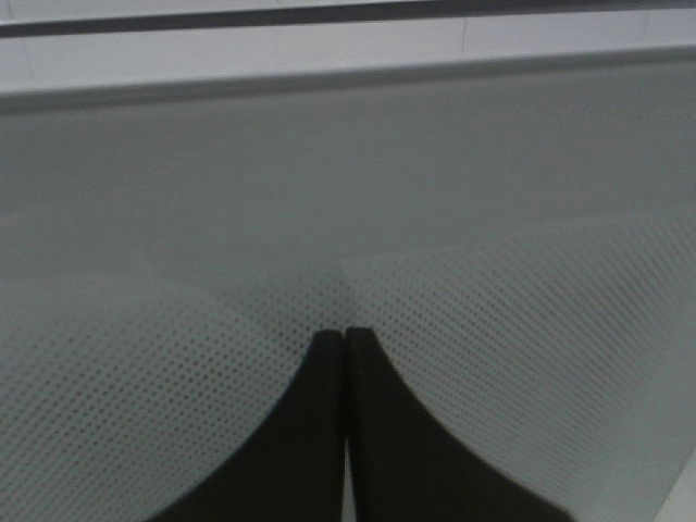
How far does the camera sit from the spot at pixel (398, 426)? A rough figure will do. ~0.08 m
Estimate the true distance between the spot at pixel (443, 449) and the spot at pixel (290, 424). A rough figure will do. ~0.02 m
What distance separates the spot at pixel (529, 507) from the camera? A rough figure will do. ~0.06 m
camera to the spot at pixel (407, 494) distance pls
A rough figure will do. ~0.06 m
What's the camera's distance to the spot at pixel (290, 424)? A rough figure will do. ~0.08 m
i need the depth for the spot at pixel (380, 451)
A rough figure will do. ~0.07 m
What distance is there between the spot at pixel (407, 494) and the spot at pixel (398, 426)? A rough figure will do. ~0.02 m
